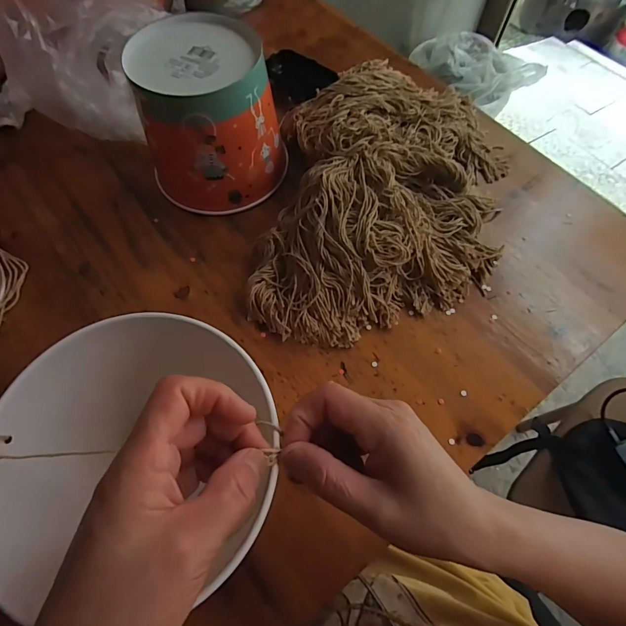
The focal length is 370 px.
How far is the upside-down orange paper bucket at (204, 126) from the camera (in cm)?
39.9
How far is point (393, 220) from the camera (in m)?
0.367
